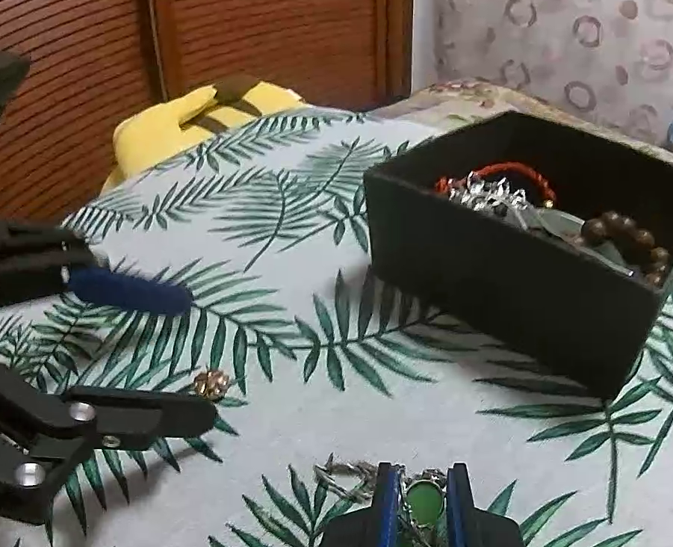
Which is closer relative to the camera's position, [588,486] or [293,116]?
[588,486]

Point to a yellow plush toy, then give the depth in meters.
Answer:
[193,119], 0.710 meters

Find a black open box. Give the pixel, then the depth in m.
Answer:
[537,265], 0.147 m

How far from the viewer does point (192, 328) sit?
0.214 m

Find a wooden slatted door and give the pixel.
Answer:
(125, 12)

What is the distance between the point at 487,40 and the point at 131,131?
1.895 m

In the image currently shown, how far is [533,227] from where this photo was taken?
0.712 feet

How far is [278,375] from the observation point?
0.183m

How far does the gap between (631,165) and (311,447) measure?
21.3 centimetres

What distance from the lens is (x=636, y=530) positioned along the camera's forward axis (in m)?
0.106

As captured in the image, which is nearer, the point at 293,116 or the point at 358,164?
the point at 358,164

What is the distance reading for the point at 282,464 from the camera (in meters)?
0.149

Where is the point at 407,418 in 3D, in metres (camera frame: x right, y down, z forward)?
(0.025, 0.051, 0.157)

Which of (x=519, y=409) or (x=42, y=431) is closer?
(x=42, y=431)

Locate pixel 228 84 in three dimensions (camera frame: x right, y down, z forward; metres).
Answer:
(-0.192, -0.327, 0.730)

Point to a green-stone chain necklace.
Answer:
(422, 502)

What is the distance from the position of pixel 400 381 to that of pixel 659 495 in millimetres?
106

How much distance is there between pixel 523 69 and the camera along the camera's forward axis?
1.909m

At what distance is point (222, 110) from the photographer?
28.63 inches

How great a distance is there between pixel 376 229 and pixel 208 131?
0.590m

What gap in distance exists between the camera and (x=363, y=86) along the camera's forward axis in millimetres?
1318
